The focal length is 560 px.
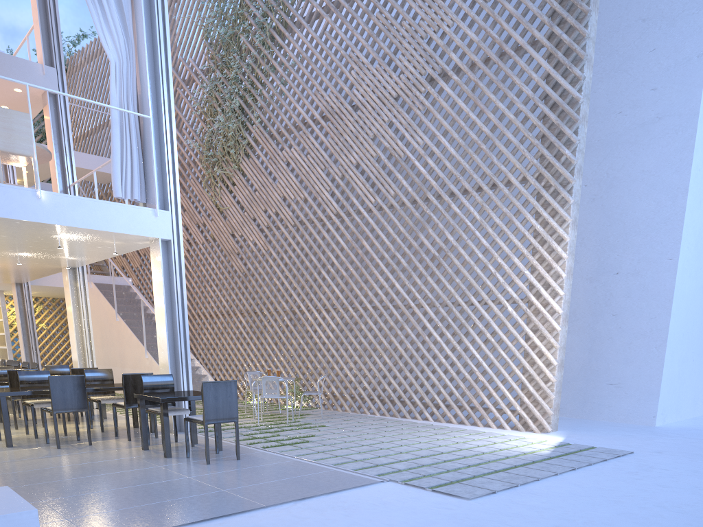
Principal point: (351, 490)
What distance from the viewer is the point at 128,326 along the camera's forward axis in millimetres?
6517

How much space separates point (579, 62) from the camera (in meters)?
3.43

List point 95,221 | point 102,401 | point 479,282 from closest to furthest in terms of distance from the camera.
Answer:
1. point 95,221
2. point 102,401
3. point 479,282

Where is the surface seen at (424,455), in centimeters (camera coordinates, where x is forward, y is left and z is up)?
(311, -40, 19)

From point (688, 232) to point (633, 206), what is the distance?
0.44 m

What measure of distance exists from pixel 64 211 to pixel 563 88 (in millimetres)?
3100

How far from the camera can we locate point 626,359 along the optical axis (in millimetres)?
4432

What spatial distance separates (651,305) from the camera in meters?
4.23

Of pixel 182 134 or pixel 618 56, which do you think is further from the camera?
pixel 182 134

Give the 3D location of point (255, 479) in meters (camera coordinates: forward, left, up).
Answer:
(2.55, 0.44, 0.05)

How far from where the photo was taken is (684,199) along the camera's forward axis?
3.97m

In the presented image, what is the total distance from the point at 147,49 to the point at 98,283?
12.9ft

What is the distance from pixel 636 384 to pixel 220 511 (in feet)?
12.1

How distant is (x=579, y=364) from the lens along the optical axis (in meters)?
4.72

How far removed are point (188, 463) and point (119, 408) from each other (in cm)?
281

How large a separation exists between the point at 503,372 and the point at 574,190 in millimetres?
1211

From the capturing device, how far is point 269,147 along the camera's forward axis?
17.0 ft

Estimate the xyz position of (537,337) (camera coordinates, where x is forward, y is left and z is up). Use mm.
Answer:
(3948, -1303, 1072)

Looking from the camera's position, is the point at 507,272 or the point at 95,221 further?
the point at 507,272

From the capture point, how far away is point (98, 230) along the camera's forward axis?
3277mm

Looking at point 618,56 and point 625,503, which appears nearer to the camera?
point 625,503

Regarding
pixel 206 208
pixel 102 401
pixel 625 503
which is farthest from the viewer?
pixel 206 208

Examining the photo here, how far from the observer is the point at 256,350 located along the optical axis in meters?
5.82
